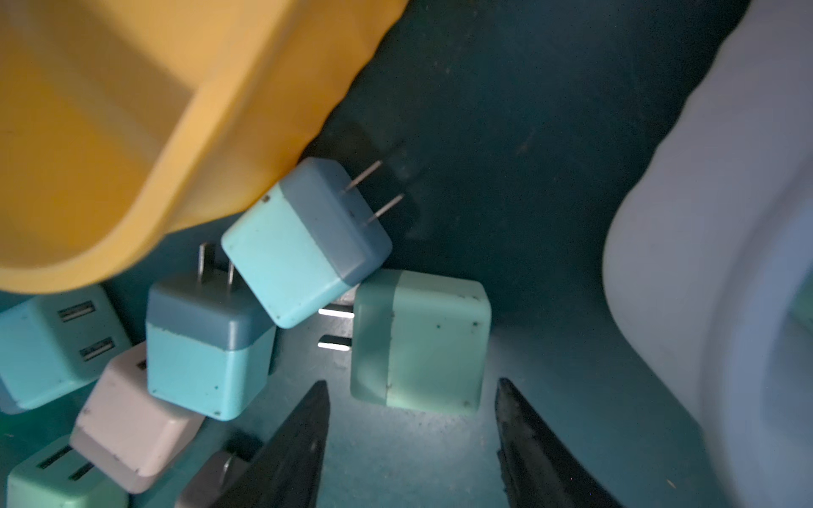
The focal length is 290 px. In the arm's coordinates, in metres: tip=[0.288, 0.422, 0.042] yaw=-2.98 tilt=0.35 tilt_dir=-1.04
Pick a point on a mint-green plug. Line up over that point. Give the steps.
Mint-green plug: at (420, 343)
Spot straight below the gripper: (421, 403)
Error right in the image: about -0.001 m
Error up in the image: about 0.019 m
Image right, in the arm's axes = (cos(yaw), sin(yaw)) = (cos(-2.98), sin(-2.98)) = (-0.987, -0.161)
Image up, in the arm's axes = (-sin(yaw), cos(yaw)) = (0.161, -0.987)
Move = error right * image right + error up * image up = -0.001 * (-0.987, -0.161) + 0.019 * (0.161, -0.987) = (0.004, -0.019) m
New position = tip + move = (0.288, 0.422) + (0.004, -0.019) = (0.292, 0.403) m
Length of the move = sqrt(0.004^2 + (-0.019)^2) = 0.019 m
Lined up before the move (within 0.02 m)? 0.019 < 0.02, so yes
